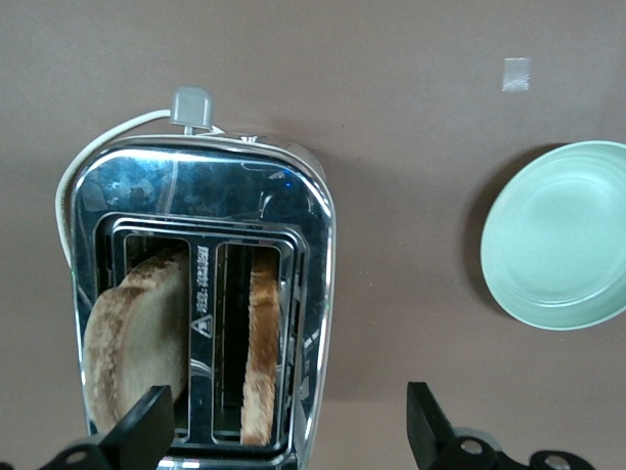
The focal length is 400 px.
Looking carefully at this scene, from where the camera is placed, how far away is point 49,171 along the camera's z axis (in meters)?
0.39

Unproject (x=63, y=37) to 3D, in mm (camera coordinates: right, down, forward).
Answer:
(-224, -177, 359)

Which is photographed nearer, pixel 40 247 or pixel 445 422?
pixel 445 422

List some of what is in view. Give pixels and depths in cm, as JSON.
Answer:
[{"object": "steel toaster", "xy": [314, 250], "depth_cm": 22.5}, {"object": "mint-green plate", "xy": [570, 240], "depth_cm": 41.0}]

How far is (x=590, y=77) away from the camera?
1.242 ft

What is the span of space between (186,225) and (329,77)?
227mm

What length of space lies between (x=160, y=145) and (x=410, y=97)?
0.26 meters

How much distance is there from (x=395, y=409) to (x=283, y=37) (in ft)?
1.38

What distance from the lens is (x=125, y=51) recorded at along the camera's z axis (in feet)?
1.19

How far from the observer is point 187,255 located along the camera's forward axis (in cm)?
25.8

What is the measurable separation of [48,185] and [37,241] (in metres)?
0.06

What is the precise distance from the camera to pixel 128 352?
0.21 m

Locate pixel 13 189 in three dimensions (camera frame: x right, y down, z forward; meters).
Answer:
(-0.294, -0.044, 0.391)

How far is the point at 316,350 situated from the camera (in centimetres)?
24.7

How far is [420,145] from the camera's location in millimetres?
391

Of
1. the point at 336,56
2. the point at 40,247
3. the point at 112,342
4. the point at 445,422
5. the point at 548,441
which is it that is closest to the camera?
the point at 445,422

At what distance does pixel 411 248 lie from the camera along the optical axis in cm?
41.7

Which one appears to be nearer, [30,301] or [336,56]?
[336,56]
